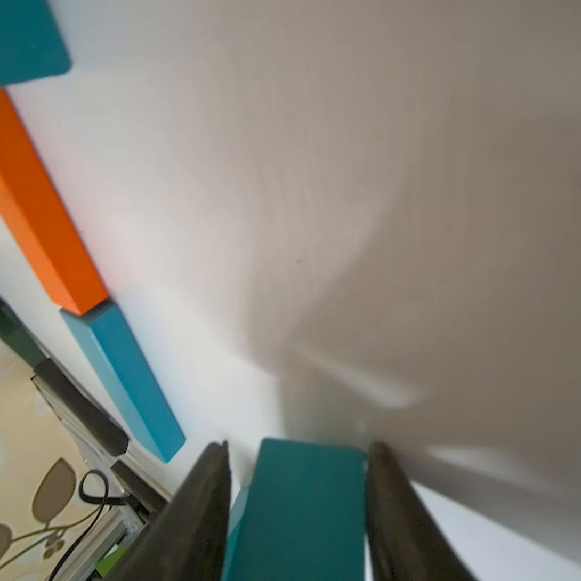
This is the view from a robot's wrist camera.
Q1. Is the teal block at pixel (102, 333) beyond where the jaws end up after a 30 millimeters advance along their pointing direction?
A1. Yes

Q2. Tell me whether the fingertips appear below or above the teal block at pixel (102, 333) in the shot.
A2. Below

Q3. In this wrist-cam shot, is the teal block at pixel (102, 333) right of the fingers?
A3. No

